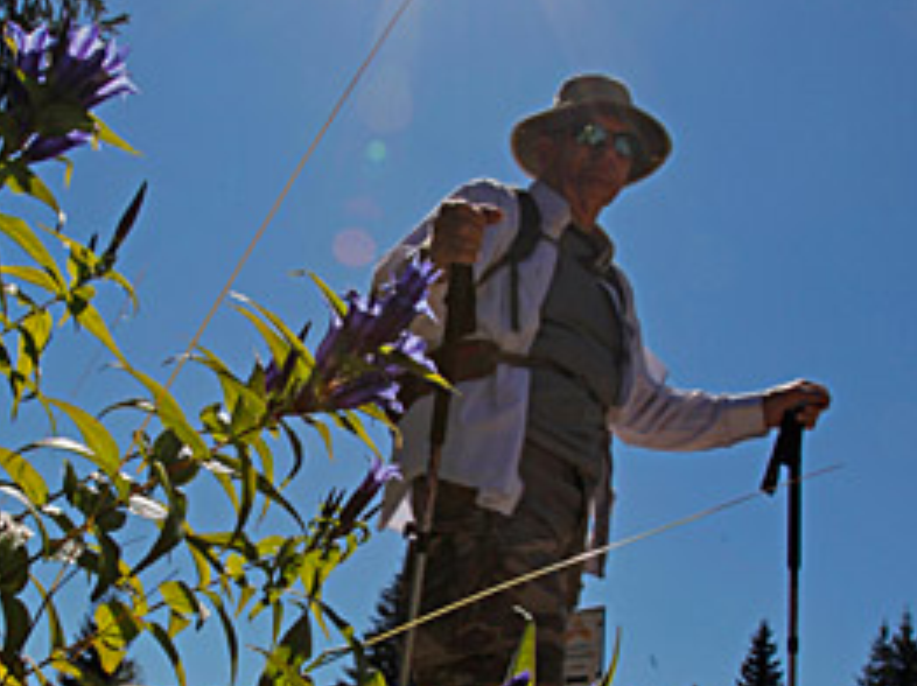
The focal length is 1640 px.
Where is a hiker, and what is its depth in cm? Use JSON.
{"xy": [540, 449], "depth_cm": 320.4}
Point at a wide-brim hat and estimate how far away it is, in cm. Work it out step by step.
Pixel: (582, 110)
Endpoints: (516, 124), (663, 124)
Size in the image = 663 - 516 = 147 px
Physical size ≈ 31.9 cm
Distance from the camera = focal length · physical size / size in the image = 1640 · 31.9 / 147 = 355.9 cm
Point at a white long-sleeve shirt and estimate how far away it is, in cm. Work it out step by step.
Pixel: (512, 383)
Endpoints: (376, 285), (761, 435)
Size in the image = √((761 - 376)² + (435 - 285)²) = 413 px
Physical size ≈ 80.1 cm
Distance from the camera = focal length · physical size / size in the image = 1640 · 80.1 / 413 = 318.1 cm
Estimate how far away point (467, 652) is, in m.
3.044
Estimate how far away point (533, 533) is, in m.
3.147
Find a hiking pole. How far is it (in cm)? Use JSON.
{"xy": [792, 677], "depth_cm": 327.0}
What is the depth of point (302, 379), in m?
1.511
